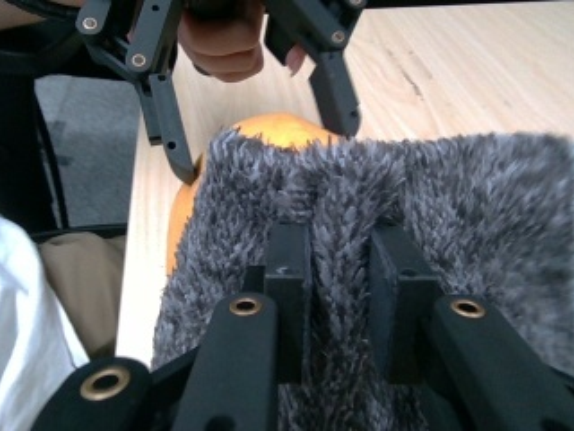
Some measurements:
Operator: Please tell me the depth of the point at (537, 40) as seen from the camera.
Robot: Relative to the camera, the point at (537, 40) sits at a depth of 46.2 centimetres.
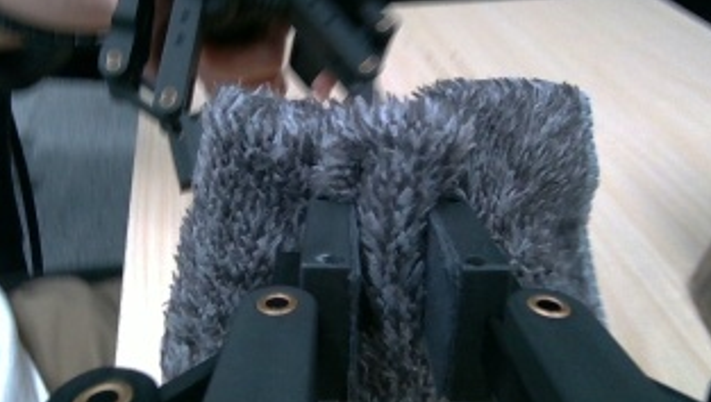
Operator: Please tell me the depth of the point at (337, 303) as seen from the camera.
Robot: Relative to the camera, the point at (337, 303) sits at a depth of 7.3 centimetres.
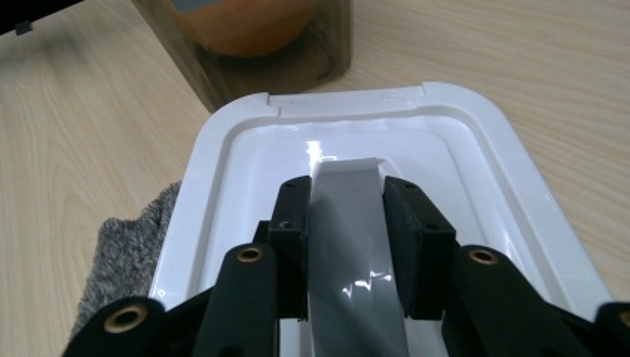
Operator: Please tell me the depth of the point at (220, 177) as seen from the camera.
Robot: Relative to the camera, the point at (220, 177) sits at a depth of 16.3 centimetres.
